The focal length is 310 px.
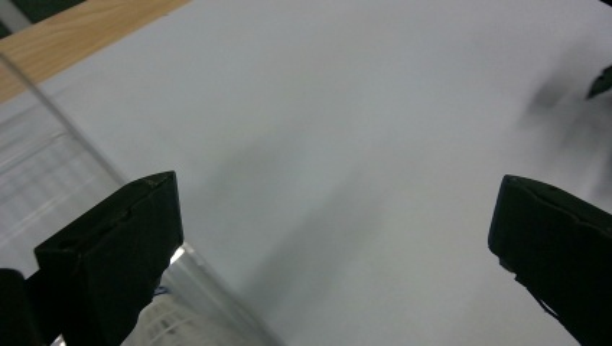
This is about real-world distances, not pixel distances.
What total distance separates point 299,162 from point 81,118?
17.7cm

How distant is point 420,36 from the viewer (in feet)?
1.085

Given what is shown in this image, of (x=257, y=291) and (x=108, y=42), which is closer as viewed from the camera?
(x=257, y=291)

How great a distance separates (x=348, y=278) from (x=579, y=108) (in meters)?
0.291

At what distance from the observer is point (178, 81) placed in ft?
0.899

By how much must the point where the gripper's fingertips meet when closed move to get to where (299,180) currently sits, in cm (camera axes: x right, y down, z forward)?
(-1.5, -0.2, 13.0)

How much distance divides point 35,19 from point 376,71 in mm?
345

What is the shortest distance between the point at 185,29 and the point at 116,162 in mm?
150

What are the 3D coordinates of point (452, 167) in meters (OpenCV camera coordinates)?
(0.123, -0.005, 0.262)

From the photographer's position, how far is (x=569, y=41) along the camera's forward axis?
0.350 m

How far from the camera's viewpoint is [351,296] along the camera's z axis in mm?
209

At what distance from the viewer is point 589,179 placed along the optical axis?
271 millimetres

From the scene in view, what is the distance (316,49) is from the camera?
1.010ft

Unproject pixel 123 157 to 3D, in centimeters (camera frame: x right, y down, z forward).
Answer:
(-13.9, -1.2, 23.7)

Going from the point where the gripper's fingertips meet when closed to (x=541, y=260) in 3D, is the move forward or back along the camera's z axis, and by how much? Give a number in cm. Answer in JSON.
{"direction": "back", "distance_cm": 4.2}

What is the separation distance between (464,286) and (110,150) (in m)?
0.279

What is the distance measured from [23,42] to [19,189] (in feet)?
0.564

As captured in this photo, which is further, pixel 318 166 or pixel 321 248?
pixel 318 166

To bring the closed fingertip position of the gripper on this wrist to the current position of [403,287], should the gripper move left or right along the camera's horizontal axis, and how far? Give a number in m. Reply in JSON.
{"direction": "right", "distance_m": 0.057}

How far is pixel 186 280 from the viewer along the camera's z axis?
0.666 feet

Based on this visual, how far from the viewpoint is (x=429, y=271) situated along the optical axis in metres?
0.221

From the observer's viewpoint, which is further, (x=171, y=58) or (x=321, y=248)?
(x=171, y=58)

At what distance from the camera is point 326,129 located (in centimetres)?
26.7

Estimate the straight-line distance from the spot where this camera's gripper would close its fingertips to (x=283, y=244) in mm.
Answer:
118

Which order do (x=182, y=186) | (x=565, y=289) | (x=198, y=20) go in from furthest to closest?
(x=198, y=20)
(x=182, y=186)
(x=565, y=289)

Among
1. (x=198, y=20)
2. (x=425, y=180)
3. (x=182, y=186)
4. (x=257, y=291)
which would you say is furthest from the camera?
(x=198, y=20)

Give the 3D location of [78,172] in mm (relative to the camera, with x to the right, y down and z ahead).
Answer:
(-167, -1, 229)
